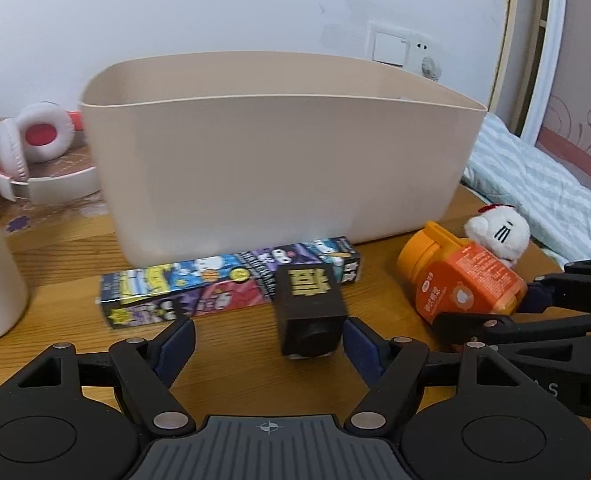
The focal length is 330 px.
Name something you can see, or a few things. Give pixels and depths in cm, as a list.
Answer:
- small black box [308, 313]: 15.7 cm

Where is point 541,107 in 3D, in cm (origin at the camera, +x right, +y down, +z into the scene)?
(54.1, -28.6, 53.9)

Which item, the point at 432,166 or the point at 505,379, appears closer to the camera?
the point at 505,379

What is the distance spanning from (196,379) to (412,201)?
18.9 cm

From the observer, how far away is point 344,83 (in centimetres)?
35.4

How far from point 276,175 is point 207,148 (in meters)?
0.041

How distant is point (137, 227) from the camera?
0.553 ft

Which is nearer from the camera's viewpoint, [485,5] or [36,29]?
[36,29]

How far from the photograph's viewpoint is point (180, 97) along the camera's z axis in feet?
0.986

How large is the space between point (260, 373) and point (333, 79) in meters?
0.319

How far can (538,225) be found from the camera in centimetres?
34.5

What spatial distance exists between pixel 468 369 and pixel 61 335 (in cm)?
20.2

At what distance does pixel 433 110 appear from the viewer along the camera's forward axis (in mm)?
182

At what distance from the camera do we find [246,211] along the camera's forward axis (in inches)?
7.26

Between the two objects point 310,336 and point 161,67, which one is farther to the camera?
point 161,67

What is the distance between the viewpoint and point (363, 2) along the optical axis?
16.42 inches

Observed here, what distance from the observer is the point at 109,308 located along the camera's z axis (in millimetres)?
158

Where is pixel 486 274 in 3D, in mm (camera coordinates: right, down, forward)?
(106, 18, 162)
